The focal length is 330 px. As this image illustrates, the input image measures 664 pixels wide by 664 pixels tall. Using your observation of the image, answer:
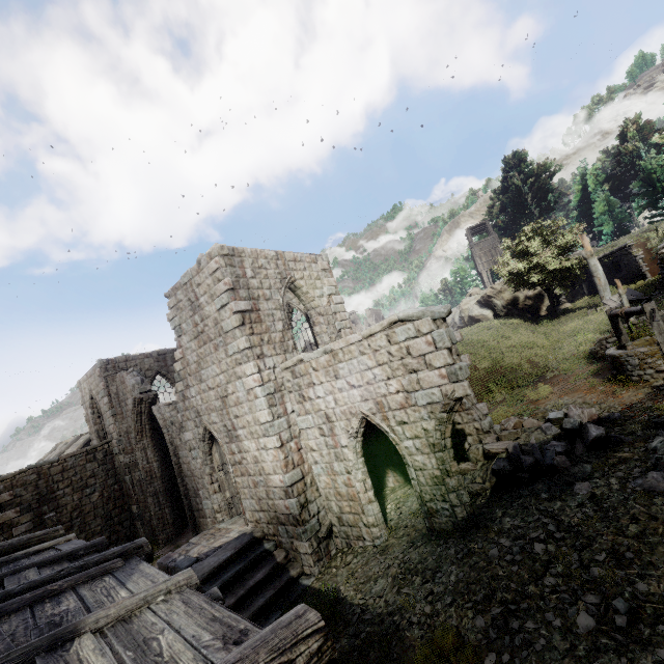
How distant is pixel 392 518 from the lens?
1080 cm

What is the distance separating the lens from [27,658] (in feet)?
9.50

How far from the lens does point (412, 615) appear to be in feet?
21.9

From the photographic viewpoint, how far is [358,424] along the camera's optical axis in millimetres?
9812

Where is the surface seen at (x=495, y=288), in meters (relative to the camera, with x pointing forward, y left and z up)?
(33.72, -16.60, 4.37)

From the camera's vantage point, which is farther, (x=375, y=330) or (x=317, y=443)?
(x=317, y=443)

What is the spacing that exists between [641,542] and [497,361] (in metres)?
12.0

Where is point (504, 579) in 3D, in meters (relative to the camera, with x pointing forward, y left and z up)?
(6.30, -3.28, -4.70)

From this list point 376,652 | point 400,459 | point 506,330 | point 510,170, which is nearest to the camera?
point 376,652

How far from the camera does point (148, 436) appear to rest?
1762 cm

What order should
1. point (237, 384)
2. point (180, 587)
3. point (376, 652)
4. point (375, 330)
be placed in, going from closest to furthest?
point (180, 587), point (376, 652), point (375, 330), point (237, 384)

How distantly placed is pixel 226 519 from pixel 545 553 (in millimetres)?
11388

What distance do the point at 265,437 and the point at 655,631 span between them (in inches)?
361

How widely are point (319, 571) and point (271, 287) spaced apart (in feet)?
31.2

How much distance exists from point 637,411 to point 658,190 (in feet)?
135

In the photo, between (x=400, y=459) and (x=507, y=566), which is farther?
(x=400, y=459)

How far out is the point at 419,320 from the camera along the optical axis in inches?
323

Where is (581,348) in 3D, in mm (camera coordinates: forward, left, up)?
(15023, -11291, -728)

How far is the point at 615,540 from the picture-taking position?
19.2ft

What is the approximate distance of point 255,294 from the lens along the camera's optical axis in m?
11.9

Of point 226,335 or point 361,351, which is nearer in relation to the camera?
point 361,351

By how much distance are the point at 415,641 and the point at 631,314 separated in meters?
10.8

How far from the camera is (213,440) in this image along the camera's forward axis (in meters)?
14.8
